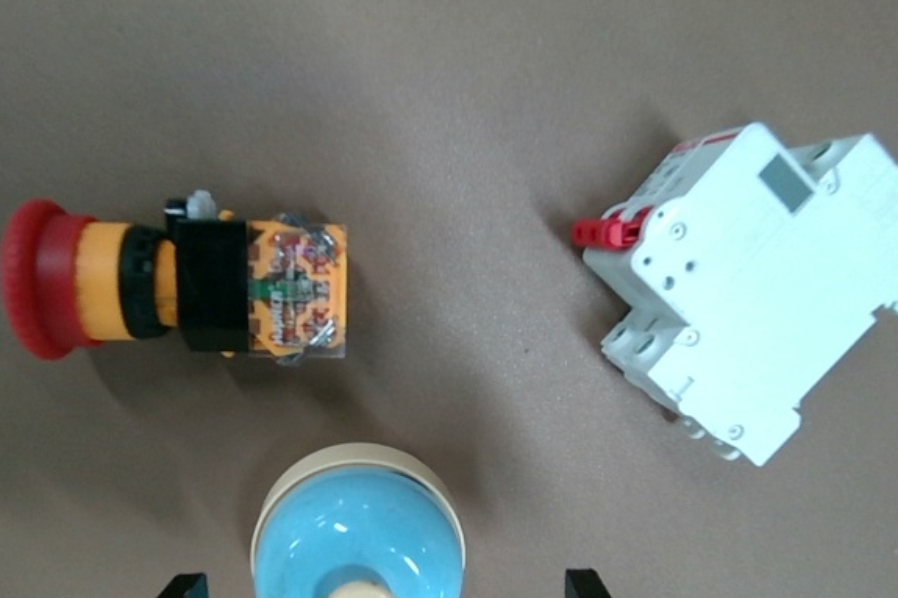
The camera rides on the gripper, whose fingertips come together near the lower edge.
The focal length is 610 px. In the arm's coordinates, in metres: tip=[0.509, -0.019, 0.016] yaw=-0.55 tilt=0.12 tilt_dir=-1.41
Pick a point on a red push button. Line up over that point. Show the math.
Red push button: pixel (181, 281)
Going straight down, the gripper lands at: (387, 581)
Offset right in the image ≈ -0.045 m
Offset up in the image ≈ 0.081 m
Image right, in the arm's axes = (cos(yaw), sin(yaw)) = (cos(-0.55), sin(-0.55)) = (0.853, -0.523)
Image up, in the arm's axes = (-sin(yaw), cos(yaw)) = (0.523, 0.853)
Move = offset right × image right + offset up × image up = -0.045 × (0.853, -0.523) + 0.081 × (0.523, 0.853) = (0.004, 0.093) m
Target = tip + move = (0.509, -0.019) + (0.004, 0.093) = (0.513, 0.074) m
Length of the move = √(0.004² + 0.093²) = 0.093 m
Lined up before the move (within 0.02 m)? 0.093 ≥ 0.02, so no
